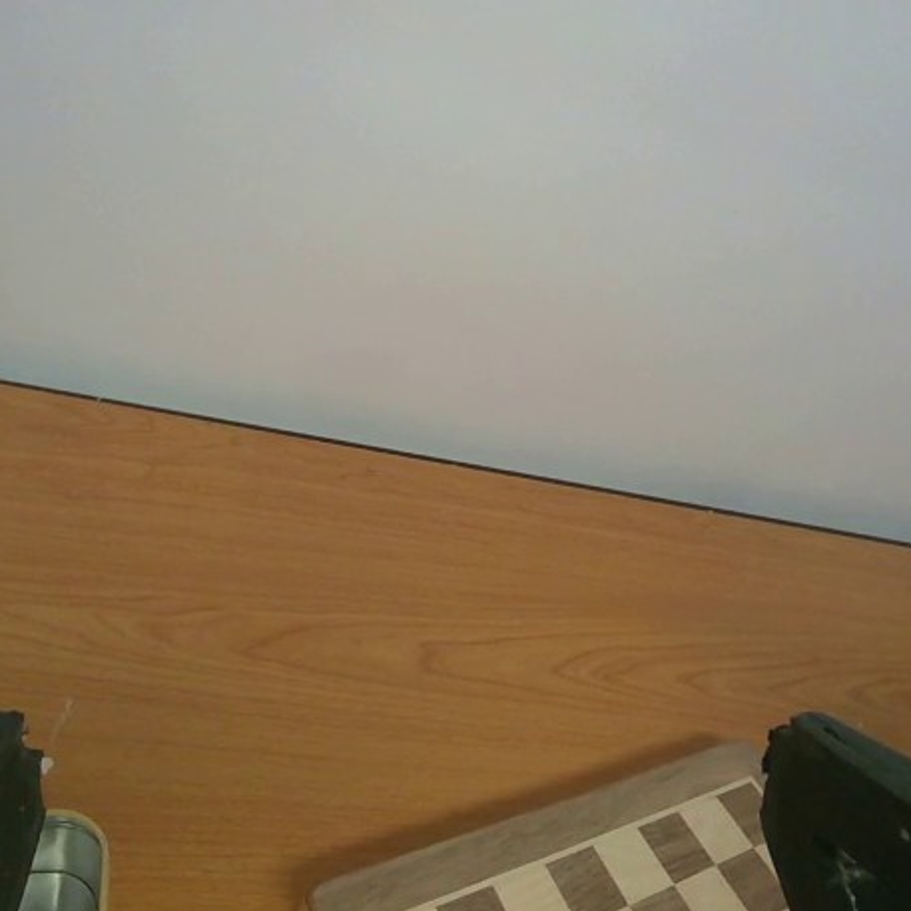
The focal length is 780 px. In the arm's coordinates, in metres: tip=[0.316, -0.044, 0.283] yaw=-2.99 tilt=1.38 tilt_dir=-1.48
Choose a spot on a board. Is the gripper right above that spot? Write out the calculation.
Board: at (648, 866)
Going straight down, the gripper lands: below the picture
Gap right in the picture ≈ 0.203 m
Gap up in the picture ≈ 0.137 m
Picture right, in the arm's axes = (cos(yaw), sin(yaw)) = (cos(-2.99), sin(-2.99)) = (-0.989, -0.151)
Picture up, in the arm's axes = (-sin(yaw), cos(yaw)) = (0.151, -0.989)
Move = gap right * picture right + gap up * picture up = 0.203 * (-0.989, -0.151) + 0.137 * (0.151, -0.989) = (-0.180, -0.166) m
Goal = tip + move = (0.316, -0.044) + (-0.180, -0.166) = (0.136, -0.210) m
Distance to move = sqrt((-0.180)^2 + (-0.166)^2) = 0.245 m
Lined up (within 0.02 m)? 0.245 >= 0.02, so no
